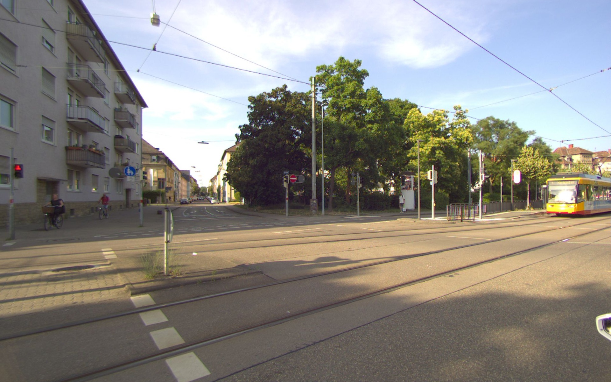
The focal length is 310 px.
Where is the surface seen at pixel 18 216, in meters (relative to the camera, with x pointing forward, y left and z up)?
(16.99, 15.68, -1.23)

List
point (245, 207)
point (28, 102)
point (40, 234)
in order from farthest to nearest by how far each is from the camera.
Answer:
point (245, 207) → point (28, 102) → point (40, 234)

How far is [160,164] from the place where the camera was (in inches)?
3110

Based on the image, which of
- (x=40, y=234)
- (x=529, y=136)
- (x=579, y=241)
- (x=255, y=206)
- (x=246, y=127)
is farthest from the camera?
(x=529, y=136)

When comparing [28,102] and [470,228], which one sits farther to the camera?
[28,102]

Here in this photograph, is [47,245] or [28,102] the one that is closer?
[47,245]

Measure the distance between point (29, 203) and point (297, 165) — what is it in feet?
65.9

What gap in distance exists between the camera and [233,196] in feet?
251

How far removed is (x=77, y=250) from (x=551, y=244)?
13.7 m

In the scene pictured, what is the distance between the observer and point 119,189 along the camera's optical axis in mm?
37722

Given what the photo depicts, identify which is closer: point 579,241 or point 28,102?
point 579,241

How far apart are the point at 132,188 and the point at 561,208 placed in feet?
158

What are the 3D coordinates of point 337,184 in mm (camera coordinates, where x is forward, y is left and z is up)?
(41596, -3943, 1166)

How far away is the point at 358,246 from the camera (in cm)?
874

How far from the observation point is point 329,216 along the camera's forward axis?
22050 millimetres

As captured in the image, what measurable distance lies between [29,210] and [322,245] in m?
18.7

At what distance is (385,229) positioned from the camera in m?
12.9

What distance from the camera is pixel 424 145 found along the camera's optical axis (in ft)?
121

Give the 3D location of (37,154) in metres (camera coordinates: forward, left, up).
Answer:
(18.90, 16.34, 2.23)

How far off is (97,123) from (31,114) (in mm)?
7459

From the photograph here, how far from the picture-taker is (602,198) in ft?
94.0

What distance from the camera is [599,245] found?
9.01 metres

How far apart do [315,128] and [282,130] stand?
6.54 meters
